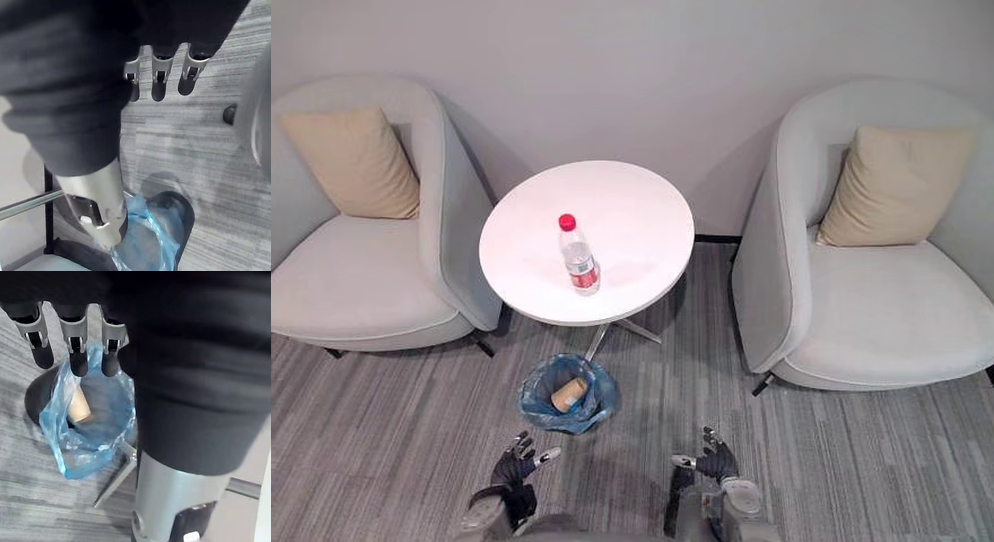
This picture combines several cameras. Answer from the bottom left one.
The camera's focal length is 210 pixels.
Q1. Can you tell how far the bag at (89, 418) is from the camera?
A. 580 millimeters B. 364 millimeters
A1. A. 580 millimeters

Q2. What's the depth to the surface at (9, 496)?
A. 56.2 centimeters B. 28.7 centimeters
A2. A. 56.2 centimeters

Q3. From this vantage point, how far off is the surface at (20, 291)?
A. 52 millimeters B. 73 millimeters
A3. B. 73 millimeters

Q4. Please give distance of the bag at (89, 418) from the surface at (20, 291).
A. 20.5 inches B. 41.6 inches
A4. A. 20.5 inches

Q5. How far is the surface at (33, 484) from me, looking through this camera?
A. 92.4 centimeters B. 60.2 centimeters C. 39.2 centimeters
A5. B. 60.2 centimeters

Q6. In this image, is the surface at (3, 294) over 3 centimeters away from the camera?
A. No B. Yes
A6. B. Yes

